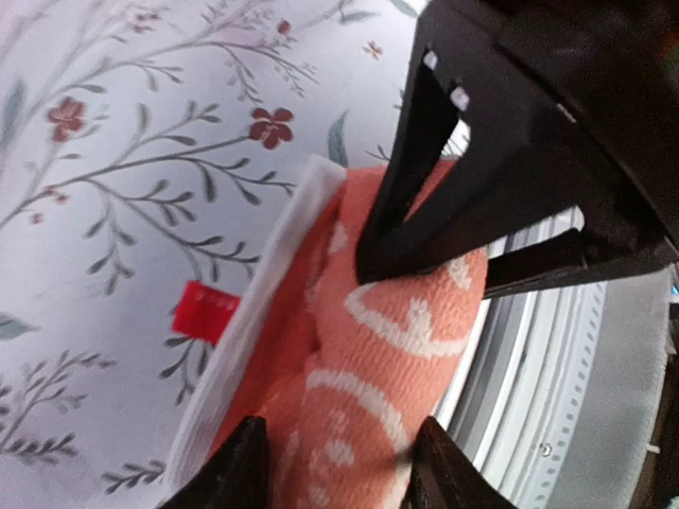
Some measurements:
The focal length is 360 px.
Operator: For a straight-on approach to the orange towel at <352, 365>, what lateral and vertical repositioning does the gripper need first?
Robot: right by 0.004 metres; up by 0.027 metres
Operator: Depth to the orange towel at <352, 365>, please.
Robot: 0.082 metres
